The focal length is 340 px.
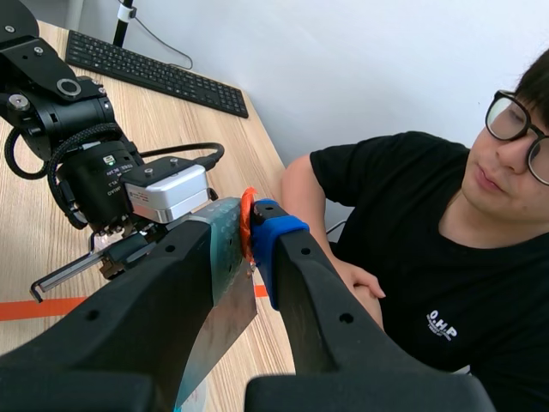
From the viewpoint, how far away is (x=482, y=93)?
2.641 ft

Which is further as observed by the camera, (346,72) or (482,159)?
(346,72)

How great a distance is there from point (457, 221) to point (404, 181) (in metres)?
0.117

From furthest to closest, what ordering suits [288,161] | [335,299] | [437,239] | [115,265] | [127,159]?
[288,161]
[437,239]
[127,159]
[115,265]
[335,299]

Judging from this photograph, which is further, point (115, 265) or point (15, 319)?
point (15, 319)

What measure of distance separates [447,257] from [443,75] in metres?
0.498

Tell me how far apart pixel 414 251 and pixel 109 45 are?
0.772m

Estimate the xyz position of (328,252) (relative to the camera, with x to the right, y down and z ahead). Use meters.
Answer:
(0.087, 0.085, 0.589)

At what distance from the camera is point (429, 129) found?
0.882 m

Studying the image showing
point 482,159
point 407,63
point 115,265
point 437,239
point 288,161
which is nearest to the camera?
point 115,265

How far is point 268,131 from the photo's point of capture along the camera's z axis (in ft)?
3.359

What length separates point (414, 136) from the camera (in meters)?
0.642

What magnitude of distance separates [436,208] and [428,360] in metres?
0.261

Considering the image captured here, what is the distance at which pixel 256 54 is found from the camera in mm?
927

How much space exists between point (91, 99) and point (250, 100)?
0.731m

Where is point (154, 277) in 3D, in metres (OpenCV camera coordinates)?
(-0.028, 0.016, 0.075)

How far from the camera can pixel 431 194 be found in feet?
1.932

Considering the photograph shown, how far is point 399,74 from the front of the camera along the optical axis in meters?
0.841

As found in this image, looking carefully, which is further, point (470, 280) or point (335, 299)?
point (470, 280)

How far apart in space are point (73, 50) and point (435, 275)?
0.809 meters

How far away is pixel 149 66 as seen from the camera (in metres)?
0.776

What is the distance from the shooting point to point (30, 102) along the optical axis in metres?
0.246

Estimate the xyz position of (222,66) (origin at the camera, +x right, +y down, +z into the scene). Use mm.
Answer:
(-165, -400, 973)
